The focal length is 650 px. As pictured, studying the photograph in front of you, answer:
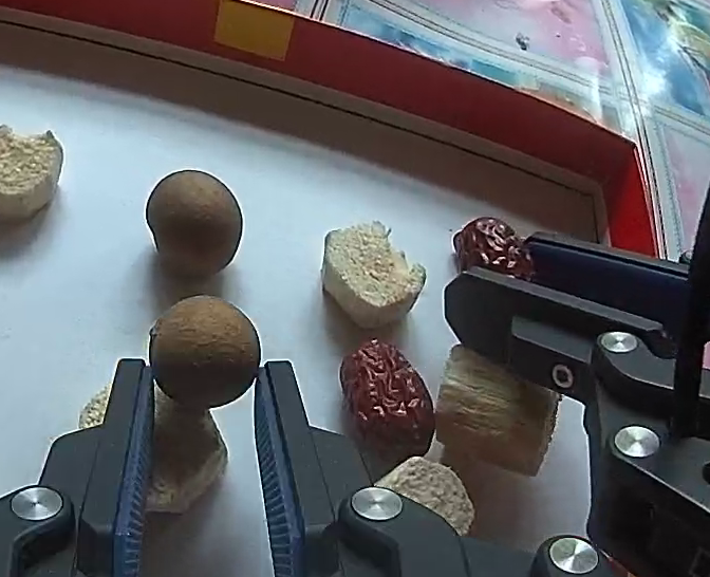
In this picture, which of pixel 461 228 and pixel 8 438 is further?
pixel 461 228

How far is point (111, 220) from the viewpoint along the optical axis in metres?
0.166

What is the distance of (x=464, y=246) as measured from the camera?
187 mm

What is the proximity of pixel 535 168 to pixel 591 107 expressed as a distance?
2.70 inches

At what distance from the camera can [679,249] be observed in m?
0.232

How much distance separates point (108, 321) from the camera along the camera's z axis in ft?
0.496

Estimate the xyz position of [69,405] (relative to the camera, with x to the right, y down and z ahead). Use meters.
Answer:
(-0.064, 0.028, 0.138)

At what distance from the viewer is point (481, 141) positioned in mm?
216

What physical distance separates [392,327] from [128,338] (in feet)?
0.226

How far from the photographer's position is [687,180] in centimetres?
25.6

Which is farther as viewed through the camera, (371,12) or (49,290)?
(371,12)

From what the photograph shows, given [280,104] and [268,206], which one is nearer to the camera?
[268,206]

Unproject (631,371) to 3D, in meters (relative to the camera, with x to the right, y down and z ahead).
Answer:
(0.047, 0.014, 0.102)

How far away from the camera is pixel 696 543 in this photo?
7.0 centimetres

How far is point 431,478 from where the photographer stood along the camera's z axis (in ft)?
0.448

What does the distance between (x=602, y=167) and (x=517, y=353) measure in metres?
0.116
